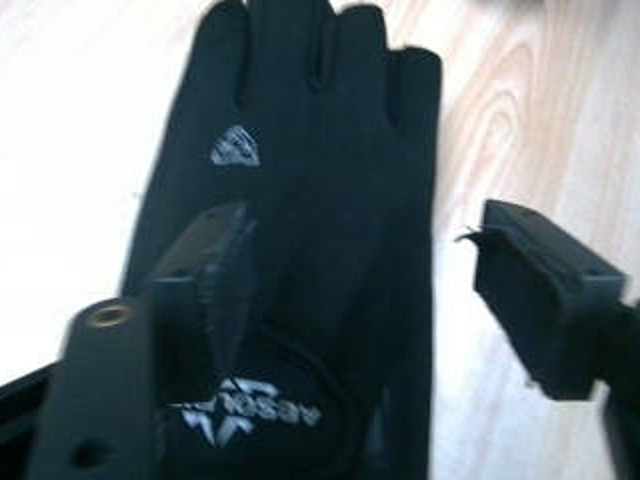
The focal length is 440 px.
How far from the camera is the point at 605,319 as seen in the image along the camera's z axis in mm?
71

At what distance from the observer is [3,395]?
0.068 meters

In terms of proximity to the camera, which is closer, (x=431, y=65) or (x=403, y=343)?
(x=403, y=343)

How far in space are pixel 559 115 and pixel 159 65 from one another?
0.611 feet

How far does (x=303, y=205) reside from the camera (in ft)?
0.552

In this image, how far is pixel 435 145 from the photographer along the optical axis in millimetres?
184

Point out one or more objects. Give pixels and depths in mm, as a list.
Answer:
- glove (311, 181): 171 mm

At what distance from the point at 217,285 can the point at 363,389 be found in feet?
0.259

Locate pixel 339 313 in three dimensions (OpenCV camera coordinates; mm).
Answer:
(7, 25, 151)

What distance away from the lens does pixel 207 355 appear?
7.6 centimetres

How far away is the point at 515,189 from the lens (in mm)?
185

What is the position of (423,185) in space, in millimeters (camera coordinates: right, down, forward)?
(42, -22, 175)

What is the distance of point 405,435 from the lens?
0.133 meters

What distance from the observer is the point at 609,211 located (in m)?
0.187

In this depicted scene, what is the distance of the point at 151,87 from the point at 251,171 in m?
0.059

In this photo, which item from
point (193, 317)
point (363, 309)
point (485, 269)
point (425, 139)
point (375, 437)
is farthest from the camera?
point (425, 139)

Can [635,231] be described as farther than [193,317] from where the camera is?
Yes
